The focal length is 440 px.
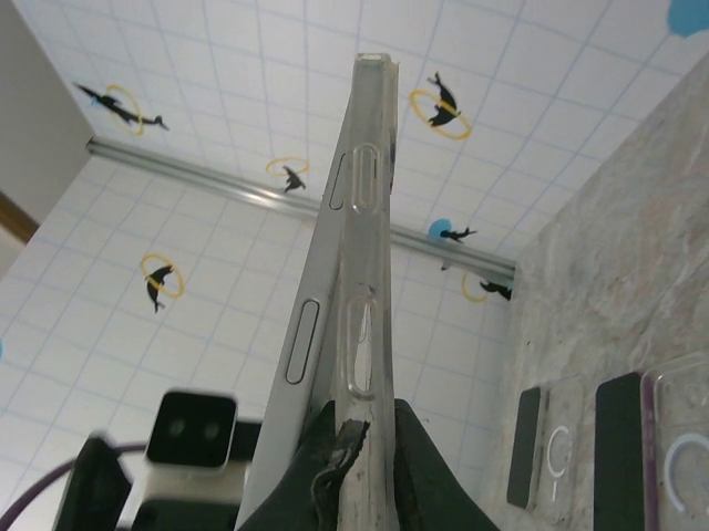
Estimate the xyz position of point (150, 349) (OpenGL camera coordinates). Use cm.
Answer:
(-38.2, -15.2, -78.9)

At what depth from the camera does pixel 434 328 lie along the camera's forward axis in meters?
0.858

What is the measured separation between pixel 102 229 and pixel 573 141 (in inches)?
34.30

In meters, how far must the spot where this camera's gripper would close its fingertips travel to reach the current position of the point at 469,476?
0.752

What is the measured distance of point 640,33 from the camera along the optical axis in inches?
17.92

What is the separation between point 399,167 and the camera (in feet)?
2.478

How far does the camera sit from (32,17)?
691mm

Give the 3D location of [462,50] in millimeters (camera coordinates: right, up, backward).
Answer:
(128, 267, -533)

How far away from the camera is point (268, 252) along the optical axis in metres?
0.893

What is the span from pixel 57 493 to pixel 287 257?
0.549m

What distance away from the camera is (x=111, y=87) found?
78.5 cm

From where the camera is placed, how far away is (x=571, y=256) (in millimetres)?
612

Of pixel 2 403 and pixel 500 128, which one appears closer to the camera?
pixel 500 128

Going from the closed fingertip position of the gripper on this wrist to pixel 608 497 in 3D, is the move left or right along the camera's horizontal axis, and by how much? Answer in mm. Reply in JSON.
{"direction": "right", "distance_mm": 210}

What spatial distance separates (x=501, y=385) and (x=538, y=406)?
18.5 cm

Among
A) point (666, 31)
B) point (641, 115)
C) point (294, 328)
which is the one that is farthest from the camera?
point (641, 115)

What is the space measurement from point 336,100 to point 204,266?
1.399 ft

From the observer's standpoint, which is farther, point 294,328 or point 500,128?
point 500,128

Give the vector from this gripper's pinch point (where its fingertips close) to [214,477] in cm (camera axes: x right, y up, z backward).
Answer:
(-7.6, -7.4, -12.6)

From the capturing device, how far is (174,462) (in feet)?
0.721

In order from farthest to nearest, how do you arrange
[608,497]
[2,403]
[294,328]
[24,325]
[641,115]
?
[24,325]
[2,403]
[641,115]
[608,497]
[294,328]

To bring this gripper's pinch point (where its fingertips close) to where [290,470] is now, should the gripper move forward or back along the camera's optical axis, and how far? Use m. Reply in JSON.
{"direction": "back", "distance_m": 0.031}

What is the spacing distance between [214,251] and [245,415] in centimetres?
33.1

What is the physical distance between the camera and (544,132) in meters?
0.602

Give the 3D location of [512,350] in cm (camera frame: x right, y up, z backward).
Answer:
(25.9, -14.2, -73.0)

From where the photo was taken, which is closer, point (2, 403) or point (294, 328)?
point (294, 328)

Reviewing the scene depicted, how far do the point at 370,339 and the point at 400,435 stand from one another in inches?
0.68
